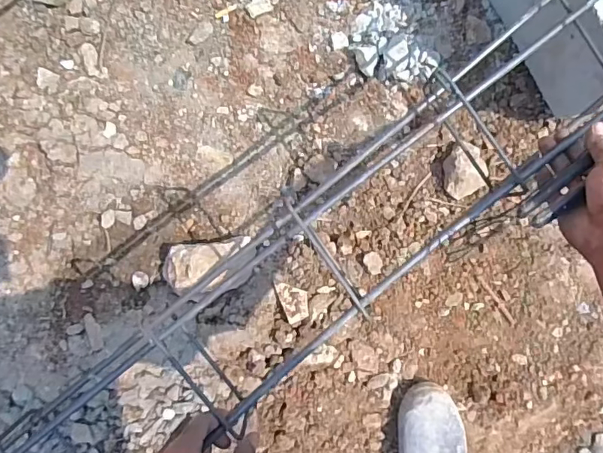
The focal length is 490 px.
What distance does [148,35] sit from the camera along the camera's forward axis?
74.2cm

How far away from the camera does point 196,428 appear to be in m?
0.445

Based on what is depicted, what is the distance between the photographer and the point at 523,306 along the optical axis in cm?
73.2

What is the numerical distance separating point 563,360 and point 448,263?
0.231 m

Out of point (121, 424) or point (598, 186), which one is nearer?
point (598, 186)

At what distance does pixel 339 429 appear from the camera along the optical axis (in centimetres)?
74.1

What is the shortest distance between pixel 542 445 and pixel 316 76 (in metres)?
0.679

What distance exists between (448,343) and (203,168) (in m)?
0.456

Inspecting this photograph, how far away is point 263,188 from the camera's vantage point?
758 mm

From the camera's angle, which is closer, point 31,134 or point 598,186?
point 598,186

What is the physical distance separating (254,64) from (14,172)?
0.374 metres

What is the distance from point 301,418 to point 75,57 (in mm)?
629

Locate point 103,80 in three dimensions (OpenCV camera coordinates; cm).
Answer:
(-29.4, -22.2, 75.3)

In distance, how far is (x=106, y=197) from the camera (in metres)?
0.757

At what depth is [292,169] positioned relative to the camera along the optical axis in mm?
746

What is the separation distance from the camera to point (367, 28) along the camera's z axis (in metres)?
0.710

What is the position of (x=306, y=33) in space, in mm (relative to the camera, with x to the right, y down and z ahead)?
(10, -292, 726)

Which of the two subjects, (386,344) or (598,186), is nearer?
(598,186)

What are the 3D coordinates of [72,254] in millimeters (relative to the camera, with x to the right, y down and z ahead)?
(-337, 38, 761)

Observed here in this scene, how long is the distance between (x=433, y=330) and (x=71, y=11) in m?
0.718

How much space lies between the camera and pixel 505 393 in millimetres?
745
